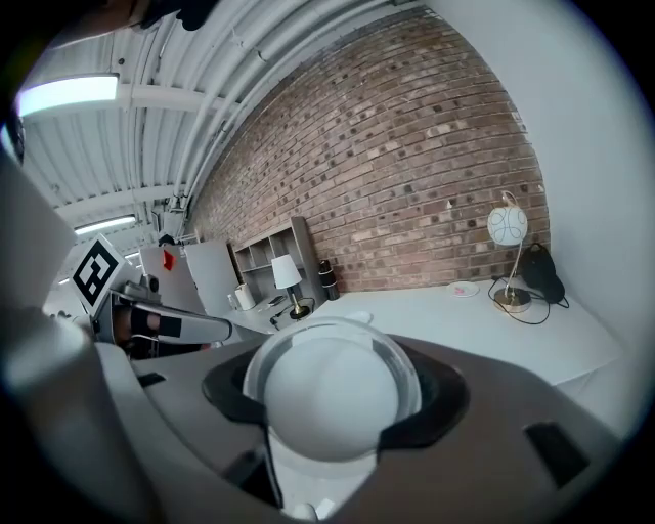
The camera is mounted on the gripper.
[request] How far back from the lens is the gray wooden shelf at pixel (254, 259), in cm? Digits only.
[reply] 126.3
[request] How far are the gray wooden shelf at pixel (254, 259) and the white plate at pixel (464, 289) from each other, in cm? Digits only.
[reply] 145.9
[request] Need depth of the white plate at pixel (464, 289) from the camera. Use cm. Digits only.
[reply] 58.5
